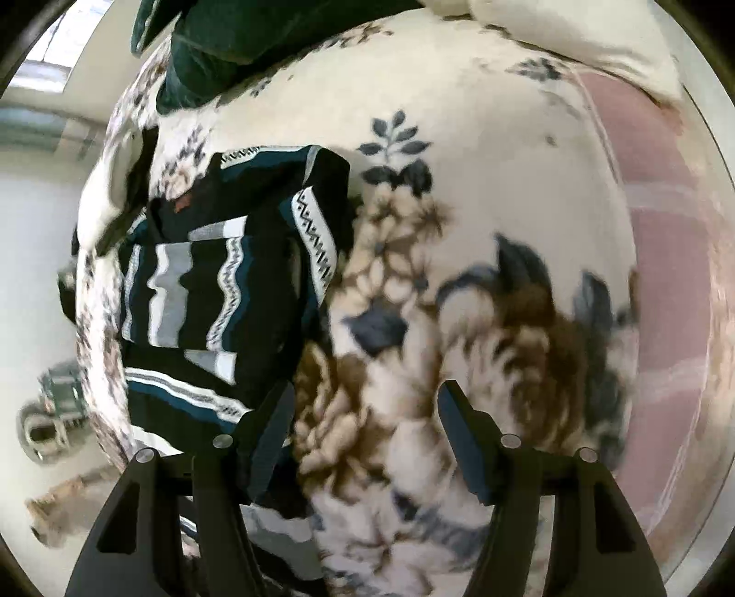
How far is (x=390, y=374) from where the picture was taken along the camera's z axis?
0.19 m

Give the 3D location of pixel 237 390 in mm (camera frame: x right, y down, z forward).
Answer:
(-125, 83, 249)

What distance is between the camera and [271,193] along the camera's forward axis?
0.826 ft

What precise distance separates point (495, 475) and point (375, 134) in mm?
254

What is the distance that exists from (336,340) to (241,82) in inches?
15.84

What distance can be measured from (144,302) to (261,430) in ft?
1.33

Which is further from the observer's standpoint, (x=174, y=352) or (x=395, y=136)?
(x=174, y=352)

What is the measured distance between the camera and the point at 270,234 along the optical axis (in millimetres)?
240

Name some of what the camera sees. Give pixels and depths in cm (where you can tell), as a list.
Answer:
- small reddish tag (183, 202): 31.5 cm
- pale pillow (573, 32)

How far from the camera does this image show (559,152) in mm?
149

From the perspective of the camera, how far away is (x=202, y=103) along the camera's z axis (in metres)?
0.32

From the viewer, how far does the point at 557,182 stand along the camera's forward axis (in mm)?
150

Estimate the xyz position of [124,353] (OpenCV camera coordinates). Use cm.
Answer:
(-44.7, 8.9, 37.9)

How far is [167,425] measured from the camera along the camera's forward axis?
12.50 inches

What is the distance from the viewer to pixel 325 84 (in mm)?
239

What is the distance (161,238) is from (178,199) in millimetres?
66

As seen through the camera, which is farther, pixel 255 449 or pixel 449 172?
pixel 449 172

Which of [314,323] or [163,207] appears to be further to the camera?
[163,207]
